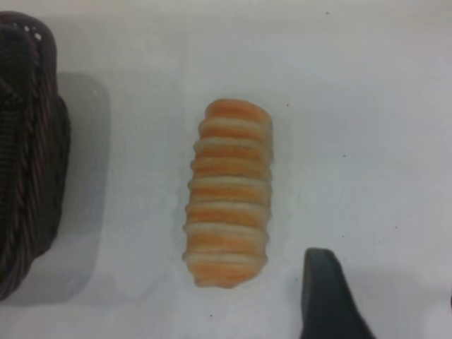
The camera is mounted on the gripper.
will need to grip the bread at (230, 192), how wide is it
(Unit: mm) 61 mm
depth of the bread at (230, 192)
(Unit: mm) 308 mm
